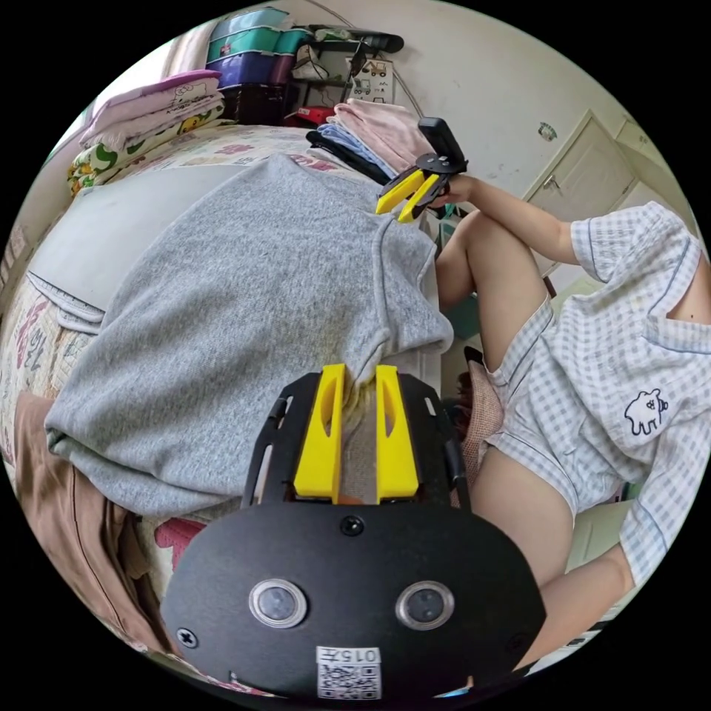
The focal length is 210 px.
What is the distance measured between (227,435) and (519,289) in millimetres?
630

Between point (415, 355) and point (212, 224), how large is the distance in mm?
393

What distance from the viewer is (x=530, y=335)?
0.39 metres

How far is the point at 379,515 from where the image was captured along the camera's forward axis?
0.160 ft

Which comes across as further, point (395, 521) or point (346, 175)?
point (346, 175)

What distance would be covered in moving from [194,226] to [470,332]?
1178mm

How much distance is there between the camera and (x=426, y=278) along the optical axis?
320 millimetres

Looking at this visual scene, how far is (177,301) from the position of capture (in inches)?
7.64

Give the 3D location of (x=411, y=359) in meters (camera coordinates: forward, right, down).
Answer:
(0.255, 0.067, -0.003)

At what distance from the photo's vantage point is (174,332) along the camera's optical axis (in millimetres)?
180

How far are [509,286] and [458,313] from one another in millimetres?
520

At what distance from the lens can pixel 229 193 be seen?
11.64 inches

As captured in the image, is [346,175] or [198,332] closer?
[198,332]

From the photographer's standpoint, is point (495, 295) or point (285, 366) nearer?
point (285, 366)

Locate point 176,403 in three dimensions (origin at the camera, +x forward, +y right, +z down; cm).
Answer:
(15.9, -18.2, 4.1)

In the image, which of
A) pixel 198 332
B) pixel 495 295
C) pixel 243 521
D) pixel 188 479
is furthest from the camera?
pixel 495 295

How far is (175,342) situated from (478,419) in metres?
0.64

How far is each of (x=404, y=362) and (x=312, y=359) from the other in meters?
0.11

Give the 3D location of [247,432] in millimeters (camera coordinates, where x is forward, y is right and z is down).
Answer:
(170, -101, 65)

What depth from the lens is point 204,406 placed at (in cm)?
17.1

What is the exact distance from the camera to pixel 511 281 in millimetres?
417

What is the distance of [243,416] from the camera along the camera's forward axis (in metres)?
0.18

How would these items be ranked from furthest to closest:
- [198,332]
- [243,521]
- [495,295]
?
[495,295] → [198,332] → [243,521]
